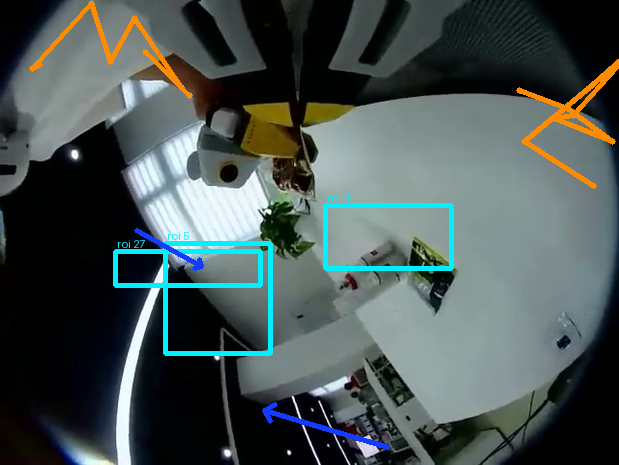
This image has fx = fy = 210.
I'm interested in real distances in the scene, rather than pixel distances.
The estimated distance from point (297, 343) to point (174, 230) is 8 feet.
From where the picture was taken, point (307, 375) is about 7 feet away.
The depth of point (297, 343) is 9 feet.
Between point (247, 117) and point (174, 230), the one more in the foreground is point (247, 117).
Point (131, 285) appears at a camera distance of 6 feet.
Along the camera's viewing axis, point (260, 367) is 8 feet out.
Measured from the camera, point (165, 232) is 8 feet away.
